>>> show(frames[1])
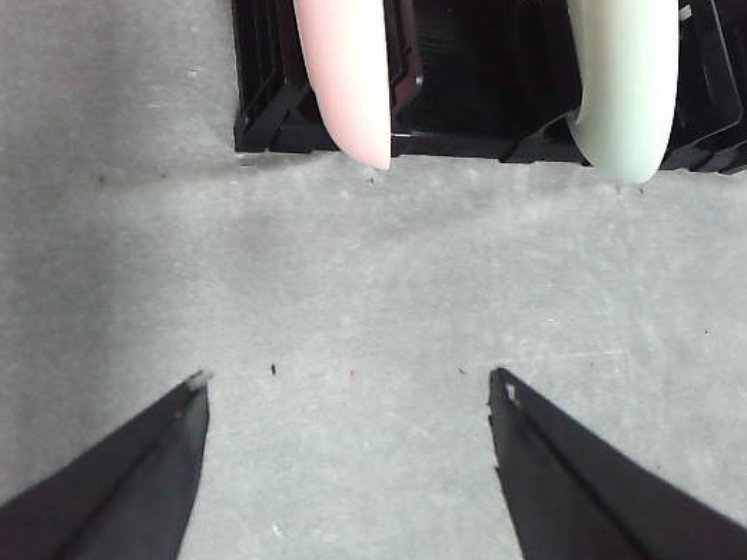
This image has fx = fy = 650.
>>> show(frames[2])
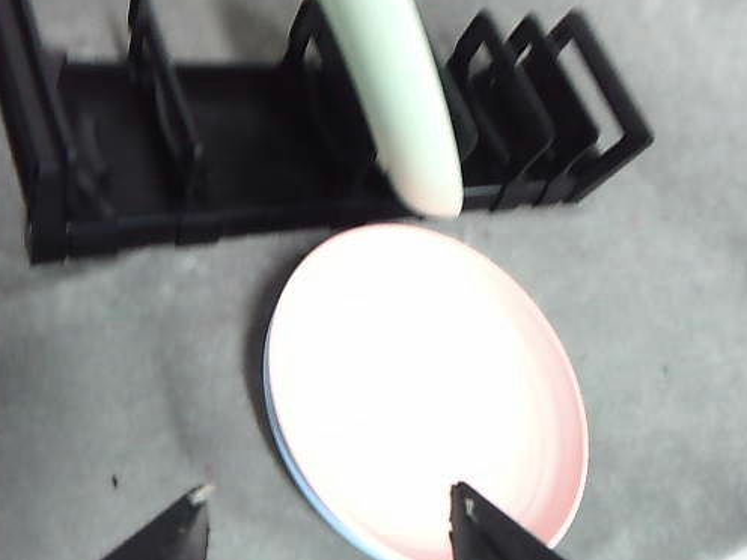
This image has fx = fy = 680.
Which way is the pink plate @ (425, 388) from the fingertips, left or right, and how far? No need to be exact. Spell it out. Right six centimetres
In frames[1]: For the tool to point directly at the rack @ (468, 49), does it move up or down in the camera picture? Up
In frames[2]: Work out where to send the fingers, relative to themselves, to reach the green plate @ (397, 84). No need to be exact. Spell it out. Right three centimetres, then up seven centimetres, then forward twenty-two centimetres
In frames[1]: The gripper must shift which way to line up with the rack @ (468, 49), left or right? Right
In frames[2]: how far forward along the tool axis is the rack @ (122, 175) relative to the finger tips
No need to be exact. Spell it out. Twenty-seven centimetres
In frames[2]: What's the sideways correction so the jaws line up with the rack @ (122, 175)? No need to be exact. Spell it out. Left eleven centimetres
